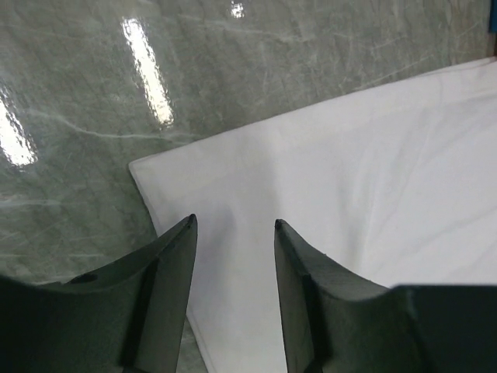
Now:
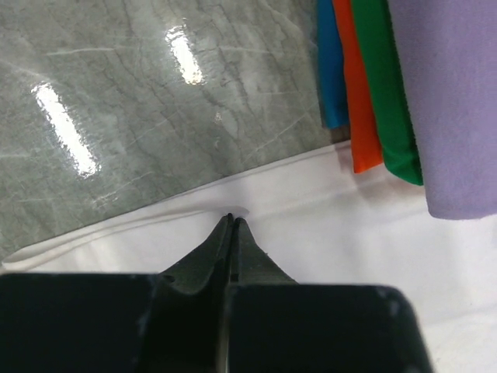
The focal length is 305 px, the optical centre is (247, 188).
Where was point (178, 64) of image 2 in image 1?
out of view
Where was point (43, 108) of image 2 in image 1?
out of view
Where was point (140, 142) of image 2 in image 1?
[406, 11]
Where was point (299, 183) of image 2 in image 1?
[469, 69]
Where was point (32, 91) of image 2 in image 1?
out of view
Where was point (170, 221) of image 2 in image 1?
[407, 77]
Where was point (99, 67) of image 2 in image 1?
out of view
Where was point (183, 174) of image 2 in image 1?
[420, 43]
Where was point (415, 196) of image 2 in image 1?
out of view
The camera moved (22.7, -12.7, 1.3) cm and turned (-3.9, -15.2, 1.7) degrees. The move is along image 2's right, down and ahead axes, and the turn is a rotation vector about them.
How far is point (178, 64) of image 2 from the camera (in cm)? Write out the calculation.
Same point in image 1: out of view, so can't triangulate
Depth by eye ≈ 15.7 cm
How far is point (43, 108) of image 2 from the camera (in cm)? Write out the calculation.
Same point in image 1: out of view, so can't triangulate
Depth by eye ≈ 15.1 cm
